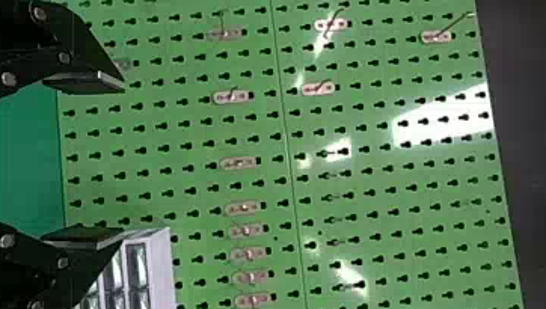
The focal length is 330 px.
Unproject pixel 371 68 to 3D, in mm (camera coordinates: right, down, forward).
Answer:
(229, -200, 768)

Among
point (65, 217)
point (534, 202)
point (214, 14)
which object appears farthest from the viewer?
point (534, 202)

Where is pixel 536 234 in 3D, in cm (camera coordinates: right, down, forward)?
(66.3, 20.2, 83.8)

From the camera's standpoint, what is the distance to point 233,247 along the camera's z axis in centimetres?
70.4

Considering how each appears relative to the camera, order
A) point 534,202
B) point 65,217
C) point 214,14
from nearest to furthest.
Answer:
point 65,217
point 214,14
point 534,202

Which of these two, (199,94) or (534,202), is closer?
(199,94)

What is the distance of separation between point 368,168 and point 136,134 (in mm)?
525

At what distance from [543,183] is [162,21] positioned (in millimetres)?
1021

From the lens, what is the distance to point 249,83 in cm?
73.9

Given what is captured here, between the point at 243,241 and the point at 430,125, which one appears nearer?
the point at 243,241

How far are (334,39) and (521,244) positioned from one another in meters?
0.693

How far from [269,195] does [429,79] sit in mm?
464

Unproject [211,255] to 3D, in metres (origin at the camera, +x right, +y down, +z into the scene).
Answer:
(-0.133, 0.220, 0.698)

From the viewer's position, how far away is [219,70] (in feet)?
2.414

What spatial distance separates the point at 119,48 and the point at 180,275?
1.709ft

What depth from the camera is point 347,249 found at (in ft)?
2.387

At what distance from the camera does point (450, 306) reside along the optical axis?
73.7cm

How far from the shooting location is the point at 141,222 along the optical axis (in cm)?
69.0

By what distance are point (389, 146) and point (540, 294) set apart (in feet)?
1.788

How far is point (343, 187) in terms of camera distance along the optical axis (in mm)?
738

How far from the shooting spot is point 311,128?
0.743 metres

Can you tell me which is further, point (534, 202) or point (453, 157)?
point (534, 202)

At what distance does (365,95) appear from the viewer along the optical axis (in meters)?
0.761
